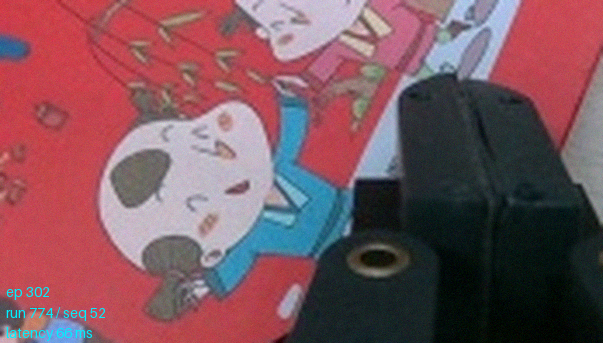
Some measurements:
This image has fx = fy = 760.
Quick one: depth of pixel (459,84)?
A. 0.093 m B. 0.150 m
A
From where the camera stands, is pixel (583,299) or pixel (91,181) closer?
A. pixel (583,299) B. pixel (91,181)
A
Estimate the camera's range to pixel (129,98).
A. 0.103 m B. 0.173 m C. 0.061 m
A
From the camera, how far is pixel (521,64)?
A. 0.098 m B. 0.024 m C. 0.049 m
A
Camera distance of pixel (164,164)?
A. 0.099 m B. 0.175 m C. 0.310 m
A
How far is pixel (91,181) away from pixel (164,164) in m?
0.009 m.
